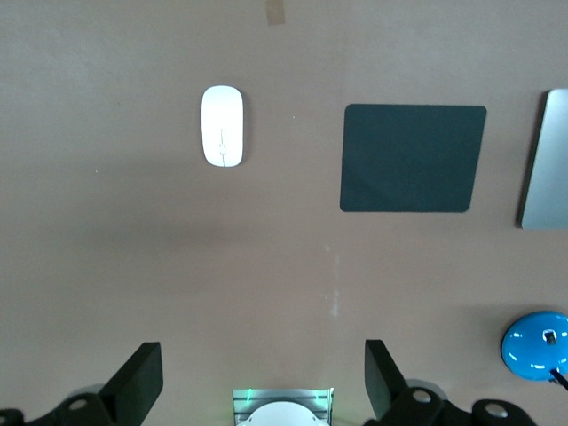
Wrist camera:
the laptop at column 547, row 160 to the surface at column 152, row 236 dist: 62.3cm
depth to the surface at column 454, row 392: 66.9cm
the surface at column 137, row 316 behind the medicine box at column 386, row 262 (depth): not in this picture
